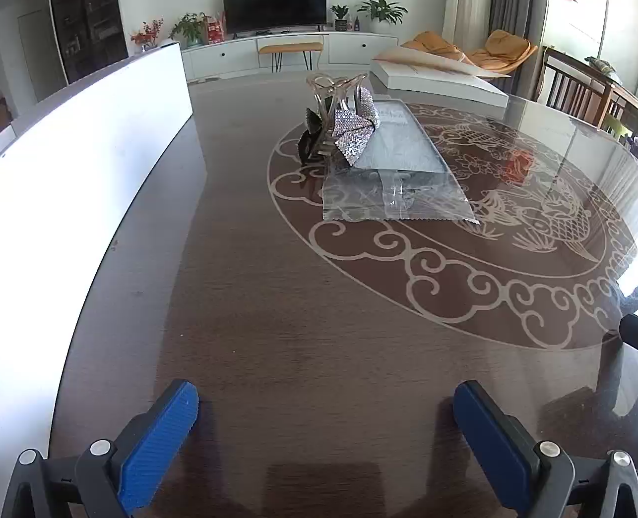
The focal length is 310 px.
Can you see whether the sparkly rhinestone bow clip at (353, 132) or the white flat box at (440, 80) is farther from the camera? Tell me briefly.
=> Looks like the white flat box.
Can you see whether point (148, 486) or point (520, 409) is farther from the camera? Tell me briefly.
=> Looks like point (520, 409).
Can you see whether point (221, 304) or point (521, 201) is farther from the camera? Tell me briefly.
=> Looks like point (521, 201).
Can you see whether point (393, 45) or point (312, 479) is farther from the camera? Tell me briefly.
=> Looks like point (393, 45).
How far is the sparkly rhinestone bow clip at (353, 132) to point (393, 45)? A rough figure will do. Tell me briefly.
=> Around 110 in, point to point.
